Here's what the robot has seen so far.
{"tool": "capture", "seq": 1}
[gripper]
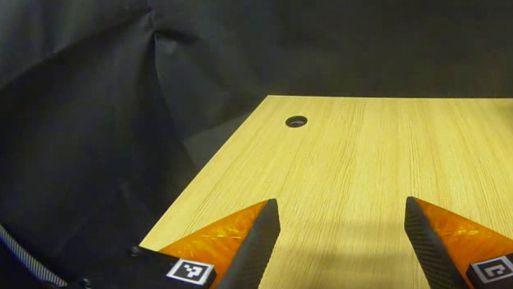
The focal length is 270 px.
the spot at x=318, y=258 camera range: 286 mm.
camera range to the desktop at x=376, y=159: 396 mm.
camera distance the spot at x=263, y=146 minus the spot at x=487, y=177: 226 mm.
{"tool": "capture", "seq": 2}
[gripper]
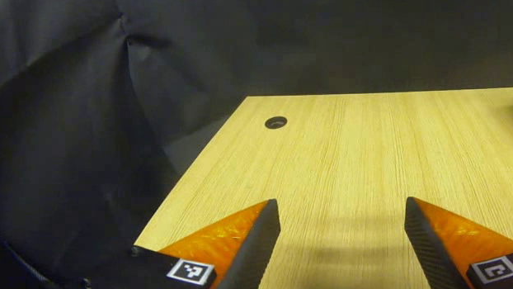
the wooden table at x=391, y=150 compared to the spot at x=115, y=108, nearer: The wooden table at x=391, y=150.
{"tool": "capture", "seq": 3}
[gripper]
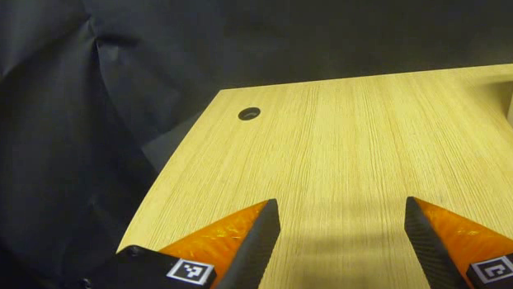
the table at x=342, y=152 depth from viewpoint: 373 mm.
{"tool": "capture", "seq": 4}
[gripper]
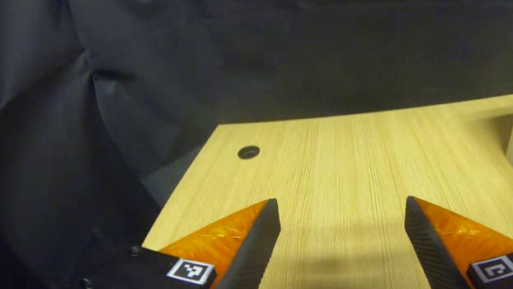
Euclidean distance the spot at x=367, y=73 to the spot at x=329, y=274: 412 mm.
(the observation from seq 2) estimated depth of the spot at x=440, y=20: 352 mm.
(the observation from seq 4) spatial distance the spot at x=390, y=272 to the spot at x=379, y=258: 27 mm.
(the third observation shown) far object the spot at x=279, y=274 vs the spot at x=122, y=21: The spot at x=122, y=21.
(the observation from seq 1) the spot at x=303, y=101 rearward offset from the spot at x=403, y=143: 210 mm.
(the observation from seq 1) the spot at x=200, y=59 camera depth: 610 mm.
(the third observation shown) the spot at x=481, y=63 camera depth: 406 mm.
